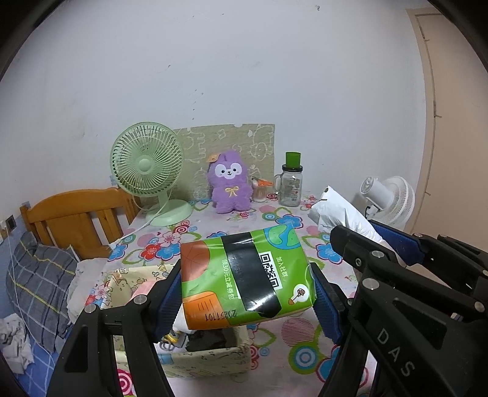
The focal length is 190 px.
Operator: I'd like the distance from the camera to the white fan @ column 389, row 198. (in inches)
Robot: 26.1in or so.
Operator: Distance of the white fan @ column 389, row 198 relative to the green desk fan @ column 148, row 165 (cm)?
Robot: Straight line: 92.9cm.
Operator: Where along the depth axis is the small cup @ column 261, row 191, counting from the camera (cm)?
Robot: The small cup @ column 261, row 191 sits about 67.8cm away.
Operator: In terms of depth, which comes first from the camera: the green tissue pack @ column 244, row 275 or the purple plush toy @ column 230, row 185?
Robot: The green tissue pack, it seems.
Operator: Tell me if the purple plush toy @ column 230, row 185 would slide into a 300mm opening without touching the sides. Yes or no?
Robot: Yes.
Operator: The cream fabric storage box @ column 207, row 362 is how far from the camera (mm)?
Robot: I'd estimate 149mm.
